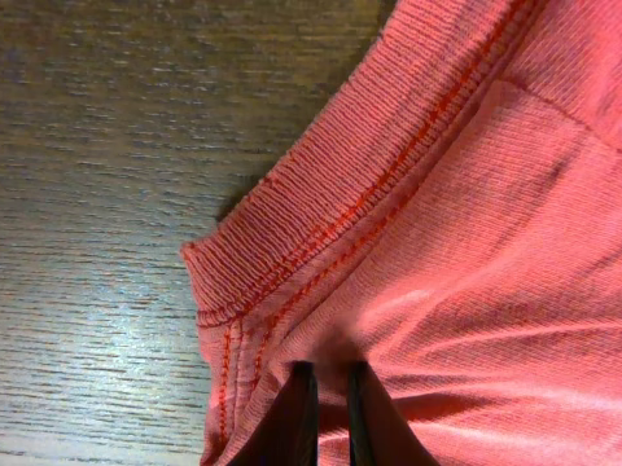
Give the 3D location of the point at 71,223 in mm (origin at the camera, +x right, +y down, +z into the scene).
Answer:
(-52, -2, 95)

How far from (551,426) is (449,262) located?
51 millimetres

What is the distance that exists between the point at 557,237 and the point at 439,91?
0.036 metres

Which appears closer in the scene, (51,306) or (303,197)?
(303,197)

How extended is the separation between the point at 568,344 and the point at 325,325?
0.051 meters

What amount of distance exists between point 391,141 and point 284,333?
0.156ft

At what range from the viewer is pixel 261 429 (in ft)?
0.215

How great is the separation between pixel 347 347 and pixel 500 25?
2.69 inches

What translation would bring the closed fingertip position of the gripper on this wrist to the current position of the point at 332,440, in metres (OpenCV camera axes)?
(0.000, 0.016, 0.005)

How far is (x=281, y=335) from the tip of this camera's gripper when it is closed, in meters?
0.016

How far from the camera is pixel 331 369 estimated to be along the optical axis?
95 millimetres

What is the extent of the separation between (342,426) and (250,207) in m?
0.057

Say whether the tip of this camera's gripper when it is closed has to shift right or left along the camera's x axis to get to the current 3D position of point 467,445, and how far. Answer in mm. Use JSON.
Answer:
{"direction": "right", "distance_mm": 33}

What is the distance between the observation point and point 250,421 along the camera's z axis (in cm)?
10.4

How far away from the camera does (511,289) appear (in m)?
0.083

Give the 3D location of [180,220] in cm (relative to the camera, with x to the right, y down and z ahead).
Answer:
(-2.7, -0.3, 9.0)

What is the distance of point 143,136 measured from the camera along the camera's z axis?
3.33 inches

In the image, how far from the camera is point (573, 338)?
3.30 inches

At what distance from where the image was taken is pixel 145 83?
0.264ft

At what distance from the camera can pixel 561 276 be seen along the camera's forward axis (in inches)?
3.15

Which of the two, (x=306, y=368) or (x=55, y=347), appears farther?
(x=55, y=347)

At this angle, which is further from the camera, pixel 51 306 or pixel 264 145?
pixel 51 306

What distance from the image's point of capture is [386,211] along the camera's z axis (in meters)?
0.082

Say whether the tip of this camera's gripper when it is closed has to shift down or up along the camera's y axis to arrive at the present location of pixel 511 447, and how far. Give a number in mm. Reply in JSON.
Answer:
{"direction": "down", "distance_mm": 18}

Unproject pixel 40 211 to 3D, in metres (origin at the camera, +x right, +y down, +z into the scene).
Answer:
(-0.059, -0.005, 0.095)
